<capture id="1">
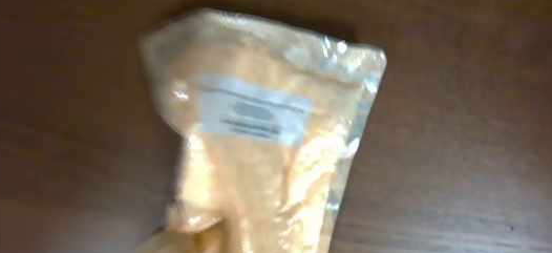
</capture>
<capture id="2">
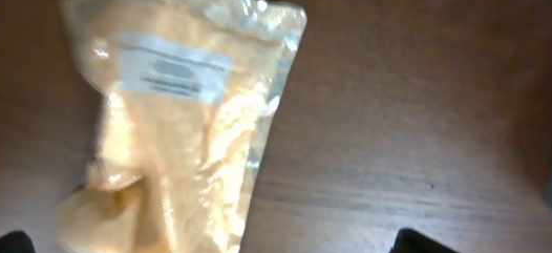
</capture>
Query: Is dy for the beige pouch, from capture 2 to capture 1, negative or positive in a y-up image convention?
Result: negative
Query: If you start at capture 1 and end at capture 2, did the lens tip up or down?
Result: down
